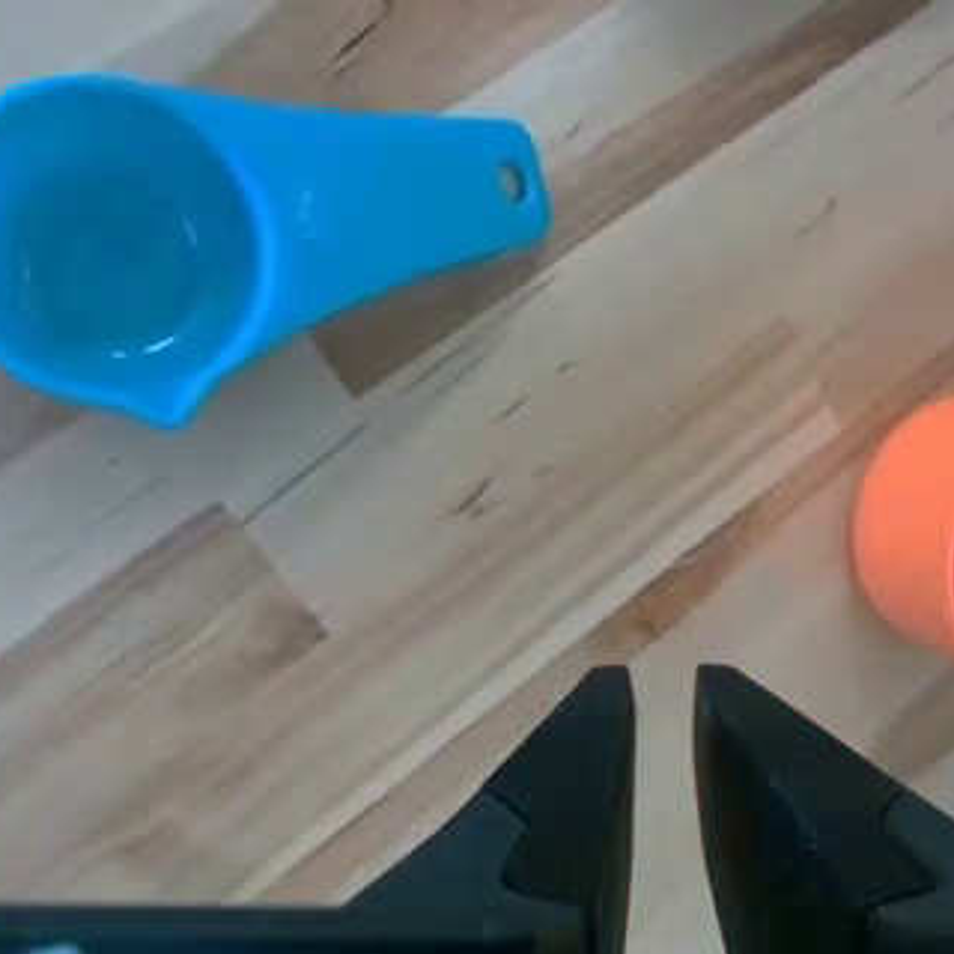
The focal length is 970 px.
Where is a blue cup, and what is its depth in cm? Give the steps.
Pixel: (162, 222)
Endpoints: (196, 413), (229, 96)
Apparent size = √((229 - 196)² + (413 - 96)²) = 319 px
Real size ≈ 6.3 cm
Distance from the camera = focal length · real size / apparent size = 970 · 6.3 / 319 = 19.2 cm
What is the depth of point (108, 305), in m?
0.208
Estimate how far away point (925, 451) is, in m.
0.270
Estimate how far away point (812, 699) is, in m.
0.305
